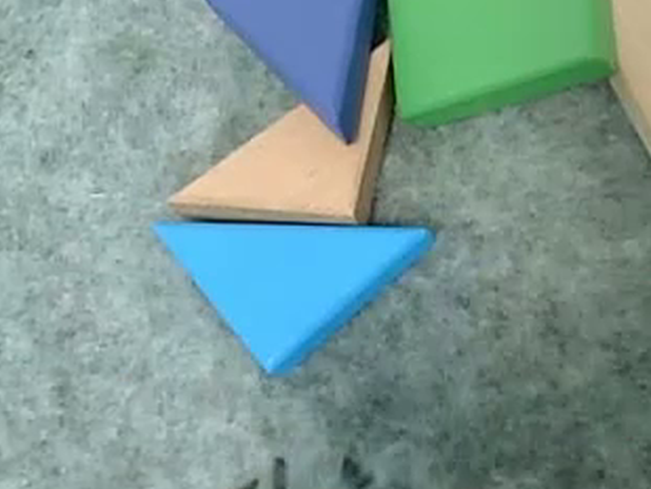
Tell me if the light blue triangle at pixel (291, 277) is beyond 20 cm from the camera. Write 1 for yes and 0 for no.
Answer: 0
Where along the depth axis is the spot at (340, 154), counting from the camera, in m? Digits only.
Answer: 0.162
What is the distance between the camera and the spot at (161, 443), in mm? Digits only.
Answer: 165
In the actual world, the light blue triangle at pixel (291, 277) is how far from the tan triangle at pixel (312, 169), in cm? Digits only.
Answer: 1.9
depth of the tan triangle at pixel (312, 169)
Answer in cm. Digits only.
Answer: 16.3
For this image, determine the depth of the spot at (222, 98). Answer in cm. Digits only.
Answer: 18.4
